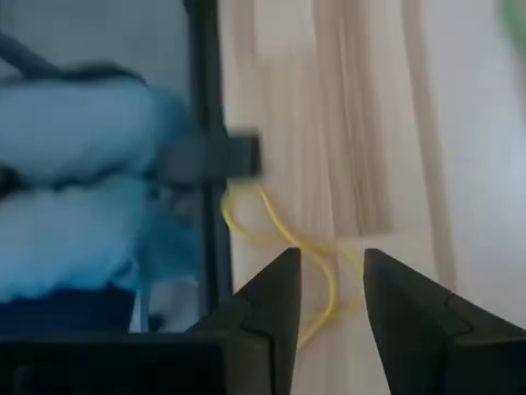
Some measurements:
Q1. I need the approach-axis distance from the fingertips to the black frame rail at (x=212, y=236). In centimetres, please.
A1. 8

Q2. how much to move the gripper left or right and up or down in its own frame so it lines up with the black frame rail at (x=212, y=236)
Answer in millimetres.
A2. 58 left, 30 down

